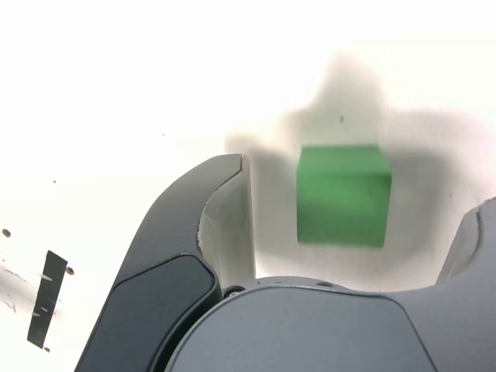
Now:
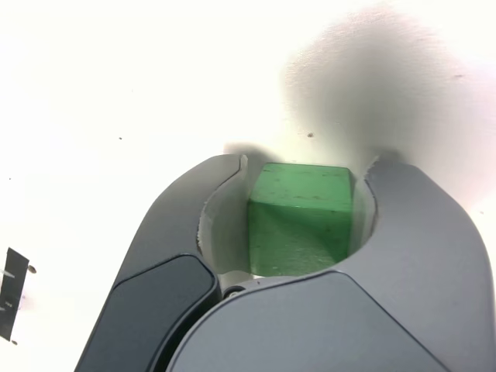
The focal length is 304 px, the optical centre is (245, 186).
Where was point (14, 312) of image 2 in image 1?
[49, 317]
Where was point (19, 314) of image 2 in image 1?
[54, 319]
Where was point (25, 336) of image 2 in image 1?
[57, 343]
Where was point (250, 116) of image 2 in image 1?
[288, 106]
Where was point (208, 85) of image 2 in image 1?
[249, 79]
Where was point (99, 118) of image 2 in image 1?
[145, 117]
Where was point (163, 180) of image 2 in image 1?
hidden
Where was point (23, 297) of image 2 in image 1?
[59, 300]
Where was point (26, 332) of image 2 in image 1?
[58, 339]
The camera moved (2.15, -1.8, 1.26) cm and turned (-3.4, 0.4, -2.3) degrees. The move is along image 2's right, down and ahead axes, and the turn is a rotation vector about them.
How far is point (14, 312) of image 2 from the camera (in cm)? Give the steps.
In image 1: (49, 317)
Lens distortion: small
With the camera's turn undone = (49, 317) rotated by (3.4, -0.4, 2.3) degrees = (46, 289)
Shift in x = 46 - 14 = 32 px
Pixels from centre = 46 - 245 = -199 px
Depth = (focal length * move right - pixels from centre * move ahead) / shift = (304 * 2.15 - (-199) * 1.26) / 32 = (653.6 - (-250.74)) / 32 = 904.34 / 32 = 28.3 cm
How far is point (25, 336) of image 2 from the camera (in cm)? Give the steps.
In image 1: (57, 343)
Lens distortion: small
With the camera's turn undone = (57, 343) rotated by (3.4, -0.4, 2.3) degrees = (54, 314)
Shift in x = 54 - 25 = 29 px
Pixels from centre = 54 - 245 = -191 px
Depth = (focal length * move right - pixels from centre * move ahead) / shift = (304 * 2.15 - (-191) * 1.26) / 29 = (653.6 - (-240.66)) / 29 = 894.26 / 29 = 30.8 cm
